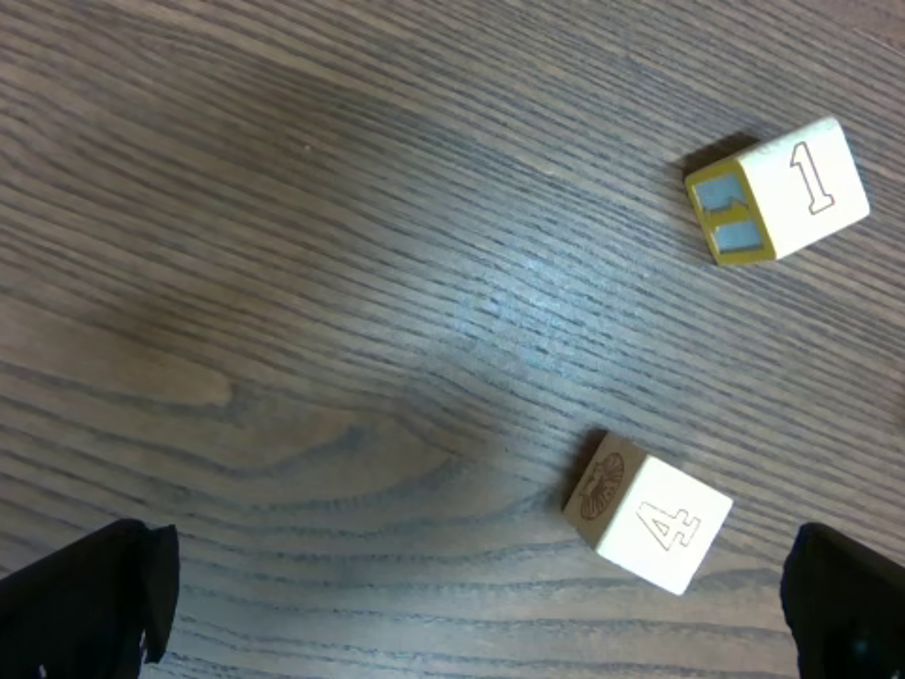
[request] Ignore everything else; how wide is the pale block at <645, 512> in mm? A rough figure will do.
[reply] about 38 mm
[request] Find the distance between the pale block at <645, 512> and the camera. Give it in mm. A rough figure will do.
[reply] about 162 mm
